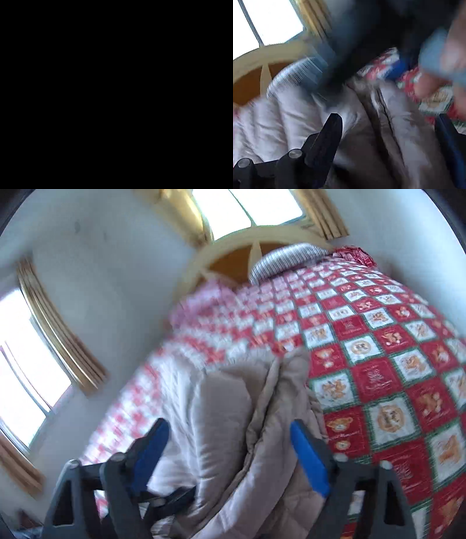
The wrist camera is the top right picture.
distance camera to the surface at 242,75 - 5 ft
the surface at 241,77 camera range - 5 ft
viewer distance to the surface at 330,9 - 6 ft
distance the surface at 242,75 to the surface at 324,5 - 3 ft
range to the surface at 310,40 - 5 ft
